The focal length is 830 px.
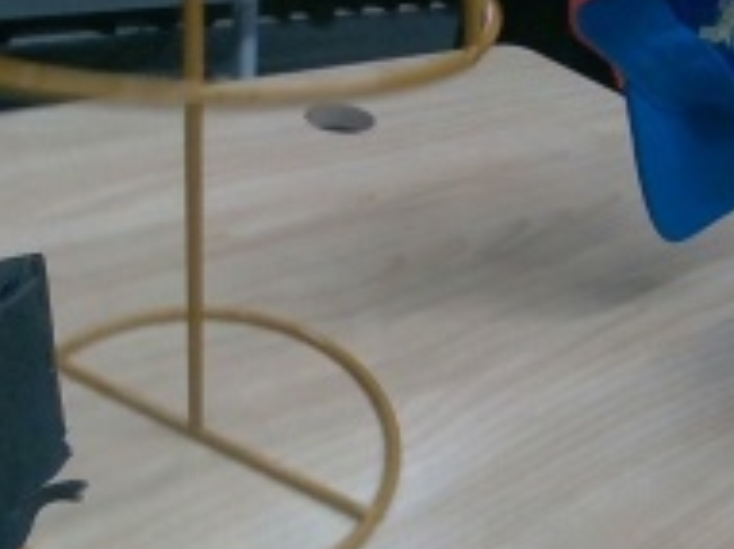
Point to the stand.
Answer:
(197,190)

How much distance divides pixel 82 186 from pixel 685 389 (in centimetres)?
34.1

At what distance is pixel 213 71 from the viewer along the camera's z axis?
209.4 centimetres

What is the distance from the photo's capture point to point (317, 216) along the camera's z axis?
479 mm

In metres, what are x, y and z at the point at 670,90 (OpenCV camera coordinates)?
(0.128, -0.078, 0.351)

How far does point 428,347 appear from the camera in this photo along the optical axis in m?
0.391

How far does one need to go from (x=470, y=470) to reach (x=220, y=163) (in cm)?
27.4

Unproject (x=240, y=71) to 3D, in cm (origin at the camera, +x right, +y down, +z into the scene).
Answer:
(-29.9, -48.0, 195.4)

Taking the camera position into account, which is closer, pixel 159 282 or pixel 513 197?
pixel 159 282

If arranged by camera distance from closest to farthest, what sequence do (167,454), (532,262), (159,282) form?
(167,454)
(159,282)
(532,262)

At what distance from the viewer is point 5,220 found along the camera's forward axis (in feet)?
1.441

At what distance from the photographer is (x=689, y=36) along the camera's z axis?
1.076 ft

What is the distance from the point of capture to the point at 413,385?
0.368 metres

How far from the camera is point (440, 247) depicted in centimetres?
46.5

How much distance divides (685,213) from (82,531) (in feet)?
0.950

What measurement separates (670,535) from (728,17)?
0.700ft

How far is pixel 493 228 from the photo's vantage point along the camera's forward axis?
19.33 inches

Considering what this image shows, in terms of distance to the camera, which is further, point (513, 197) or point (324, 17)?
point (324, 17)
